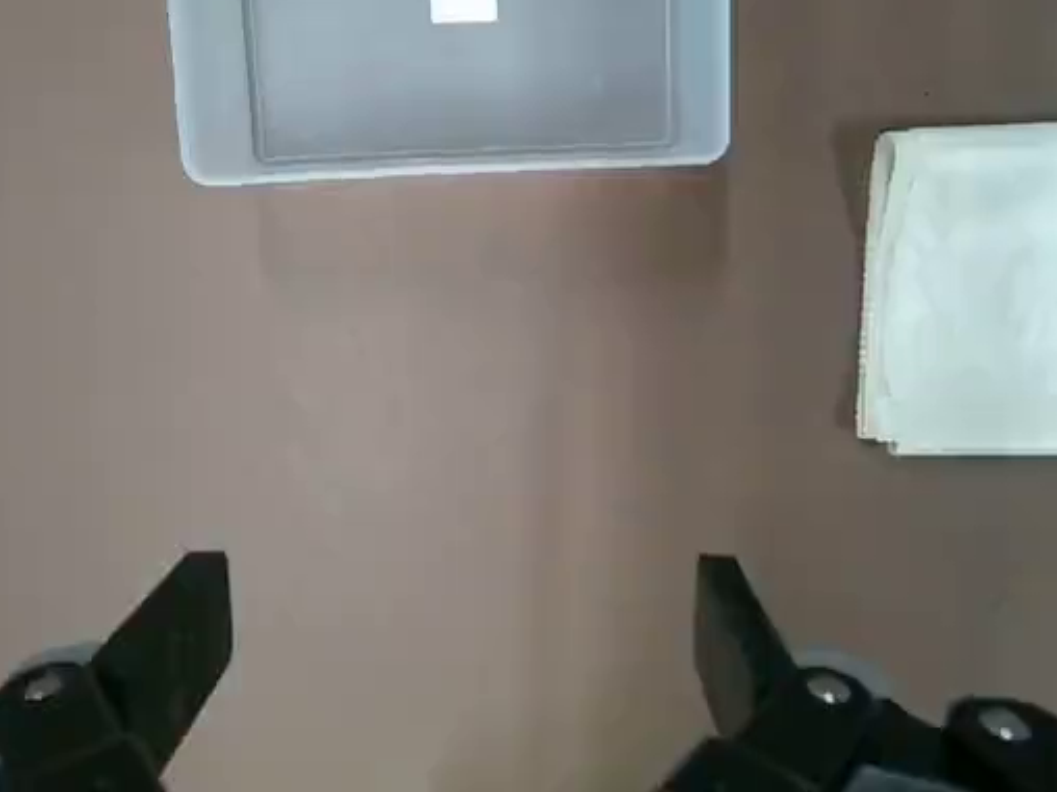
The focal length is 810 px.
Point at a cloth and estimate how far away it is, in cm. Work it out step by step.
Location: (1018, 244)
Opposite edges: (1015, 125), (1015, 452)
Size in the image = 452 - 125 = 327 px
Real size ~ 23.6 cm
Depth = focal length * real size / size in the image = 810 * 23.6 / 327 = 58.5 cm
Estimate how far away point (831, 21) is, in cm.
55.6
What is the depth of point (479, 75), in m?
0.566
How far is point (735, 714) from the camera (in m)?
0.114
